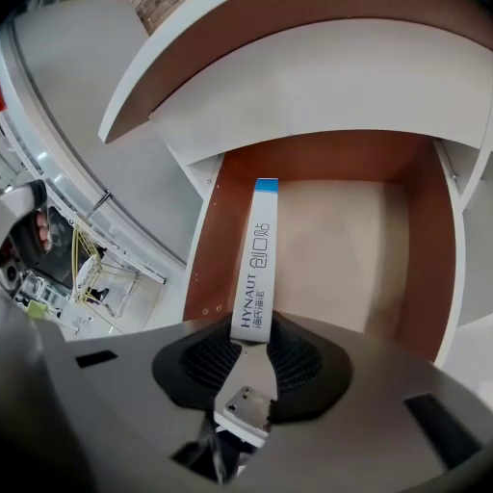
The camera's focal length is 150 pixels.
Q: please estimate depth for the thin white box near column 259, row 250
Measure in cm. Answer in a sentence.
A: From where the picture was taken, the thin white box near column 259, row 250 is about 10.3 cm away.
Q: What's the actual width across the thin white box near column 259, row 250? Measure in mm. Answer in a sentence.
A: The width of the thin white box near column 259, row 250 is 23 mm.
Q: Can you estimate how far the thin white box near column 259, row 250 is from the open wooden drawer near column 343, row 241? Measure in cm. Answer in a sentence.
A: The distance from the open wooden drawer near column 343, row 241 to the thin white box near column 259, row 250 is 15.3 cm.
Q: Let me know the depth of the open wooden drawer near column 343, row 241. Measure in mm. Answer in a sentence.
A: The open wooden drawer near column 343, row 241 is at a depth of 193 mm.
